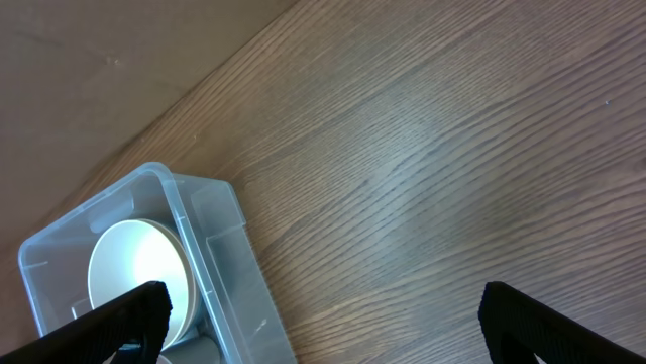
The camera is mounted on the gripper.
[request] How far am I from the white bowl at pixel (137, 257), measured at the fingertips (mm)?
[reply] ~433 mm.
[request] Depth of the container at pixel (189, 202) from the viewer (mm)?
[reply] ~360 mm.
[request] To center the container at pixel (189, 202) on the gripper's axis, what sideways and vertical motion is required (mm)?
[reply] Left: 146 mm / down: 101 mm.
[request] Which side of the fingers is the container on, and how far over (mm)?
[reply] Left: 146 mm.
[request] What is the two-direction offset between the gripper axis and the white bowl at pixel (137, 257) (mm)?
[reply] Left: 250 mm / down: 208 mm.
